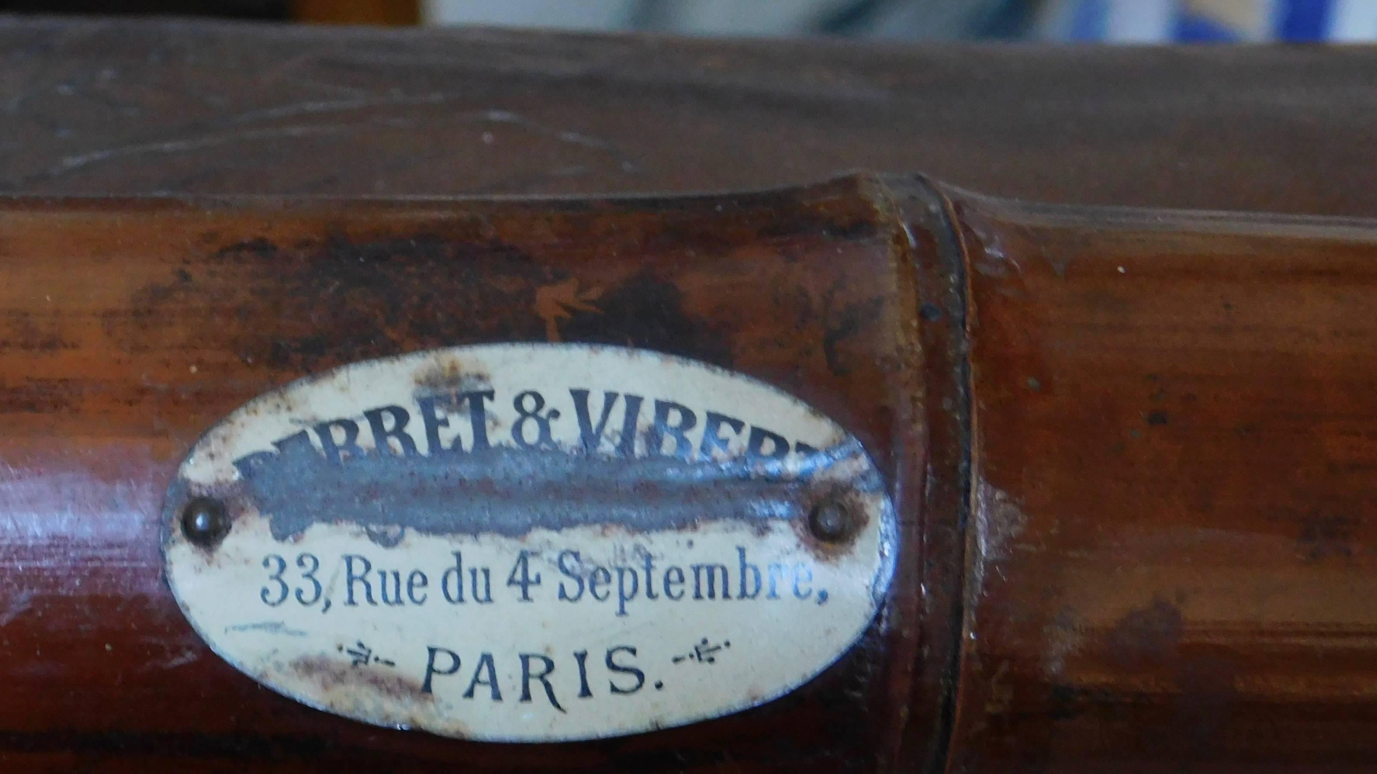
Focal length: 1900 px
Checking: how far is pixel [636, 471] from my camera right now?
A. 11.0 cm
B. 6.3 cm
A
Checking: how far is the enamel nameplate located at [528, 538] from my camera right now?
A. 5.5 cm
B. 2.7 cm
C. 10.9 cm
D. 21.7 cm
C
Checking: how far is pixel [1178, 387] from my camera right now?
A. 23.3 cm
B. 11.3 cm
B
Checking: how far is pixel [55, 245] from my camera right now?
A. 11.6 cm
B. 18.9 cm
A
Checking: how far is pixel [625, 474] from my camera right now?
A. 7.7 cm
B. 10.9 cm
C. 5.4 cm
B
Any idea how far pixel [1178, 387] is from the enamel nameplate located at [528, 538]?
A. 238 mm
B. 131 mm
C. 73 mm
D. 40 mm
D
